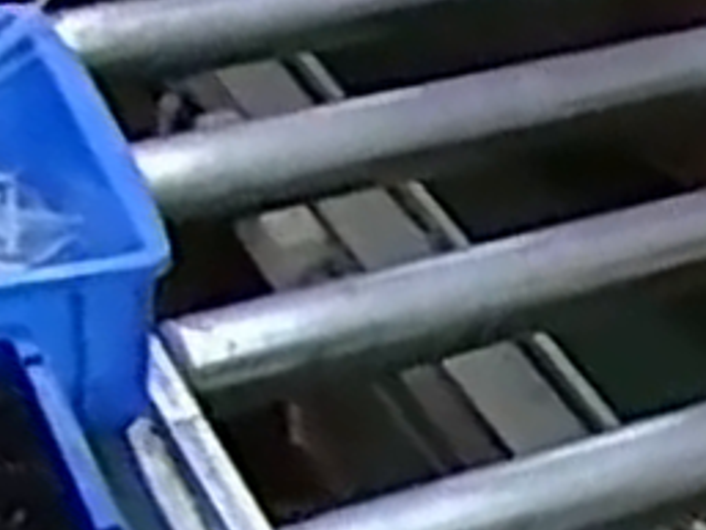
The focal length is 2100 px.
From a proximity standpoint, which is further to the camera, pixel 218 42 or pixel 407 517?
pixel 218 42

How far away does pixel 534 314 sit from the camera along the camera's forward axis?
41.06 inches

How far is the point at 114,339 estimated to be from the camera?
0.815m

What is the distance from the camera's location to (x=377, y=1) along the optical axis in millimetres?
1295

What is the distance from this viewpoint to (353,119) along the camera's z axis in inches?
44.68

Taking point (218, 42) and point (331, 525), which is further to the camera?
point (218, 42)

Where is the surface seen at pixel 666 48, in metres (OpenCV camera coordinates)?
(0.179, -0.125, 1.194)

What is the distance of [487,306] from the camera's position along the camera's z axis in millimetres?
1003

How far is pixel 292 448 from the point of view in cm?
140.7

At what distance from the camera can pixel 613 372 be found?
3.759 ft

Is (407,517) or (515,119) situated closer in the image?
(407,517)

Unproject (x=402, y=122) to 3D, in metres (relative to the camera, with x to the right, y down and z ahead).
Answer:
(0.027, -0.078, 1.148)

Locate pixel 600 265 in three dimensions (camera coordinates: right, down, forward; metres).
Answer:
(0.123, 0.000, 1.035)

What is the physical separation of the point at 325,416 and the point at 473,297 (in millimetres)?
420

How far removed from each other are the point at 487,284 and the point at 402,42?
1.271ft

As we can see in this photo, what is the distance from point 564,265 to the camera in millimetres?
1023

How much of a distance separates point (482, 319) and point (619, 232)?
8.6cm

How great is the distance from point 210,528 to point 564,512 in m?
0.155

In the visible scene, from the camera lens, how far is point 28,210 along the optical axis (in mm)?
907

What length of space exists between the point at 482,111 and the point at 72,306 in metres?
0.409

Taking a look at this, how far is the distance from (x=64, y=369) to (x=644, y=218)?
1.178 feet
